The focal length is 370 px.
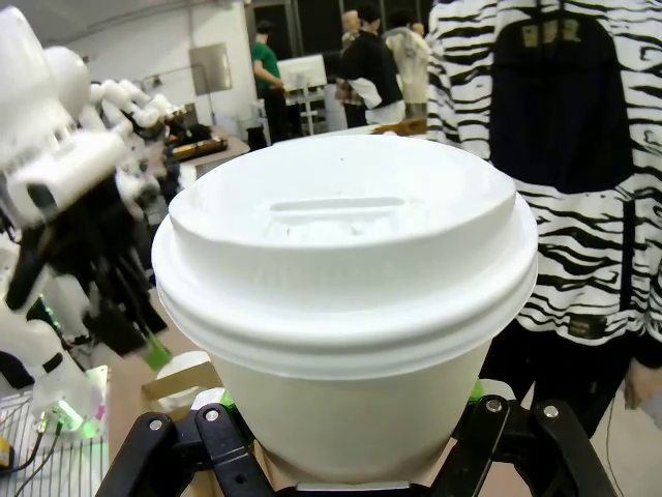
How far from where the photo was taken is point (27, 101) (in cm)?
18.0

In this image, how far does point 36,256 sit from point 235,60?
5999mm

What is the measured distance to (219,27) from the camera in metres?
4.922

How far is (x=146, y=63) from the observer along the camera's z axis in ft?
15.678

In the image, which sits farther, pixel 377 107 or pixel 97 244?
pixel 377 107

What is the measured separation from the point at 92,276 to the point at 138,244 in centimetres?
4.8

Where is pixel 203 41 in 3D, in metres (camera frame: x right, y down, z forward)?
(-1.985, -3.327, 4.935)

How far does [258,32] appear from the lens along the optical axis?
3.665 m

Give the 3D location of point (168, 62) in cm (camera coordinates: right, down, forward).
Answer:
(-252.2, -299.8, 489.4)

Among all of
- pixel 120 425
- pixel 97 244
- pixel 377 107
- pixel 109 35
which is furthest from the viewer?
pixel 109 35

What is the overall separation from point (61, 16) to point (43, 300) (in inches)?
162.27

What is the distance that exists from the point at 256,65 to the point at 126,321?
166.16 inches

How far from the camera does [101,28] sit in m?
4.245

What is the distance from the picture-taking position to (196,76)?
508.8 cm

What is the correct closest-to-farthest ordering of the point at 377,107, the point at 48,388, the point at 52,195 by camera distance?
the point at 52,195, the point at 48,388, the point at 377,107

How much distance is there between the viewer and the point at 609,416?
1216 millimetres

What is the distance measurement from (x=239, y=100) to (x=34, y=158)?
5899mm

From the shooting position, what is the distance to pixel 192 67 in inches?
197.53

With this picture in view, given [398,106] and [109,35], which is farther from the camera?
[109,35]

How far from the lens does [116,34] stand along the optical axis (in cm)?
439.1

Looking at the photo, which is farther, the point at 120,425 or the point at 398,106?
the point at 398,106

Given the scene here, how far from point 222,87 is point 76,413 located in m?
5.632

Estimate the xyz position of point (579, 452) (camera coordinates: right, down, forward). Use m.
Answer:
(0.061, 0.048, 0.068)
